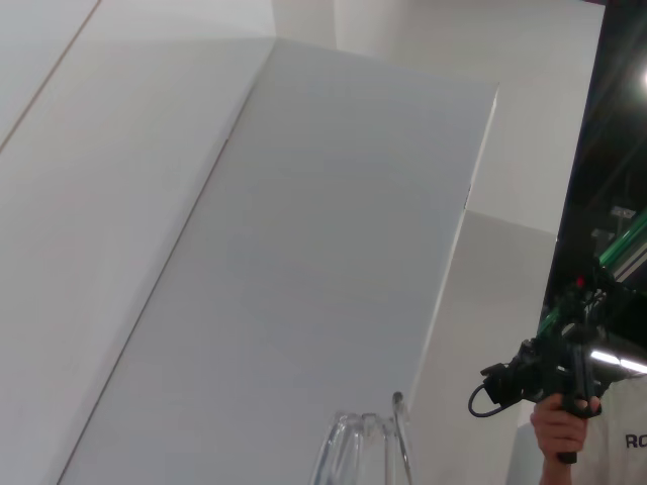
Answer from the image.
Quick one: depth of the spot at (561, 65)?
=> 226 cm
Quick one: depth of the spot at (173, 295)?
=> 84 cm
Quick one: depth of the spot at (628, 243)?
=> 427 cm
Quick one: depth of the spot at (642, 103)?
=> 414 cm
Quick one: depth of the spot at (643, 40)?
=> 374 cm
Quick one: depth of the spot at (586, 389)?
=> 85 cm
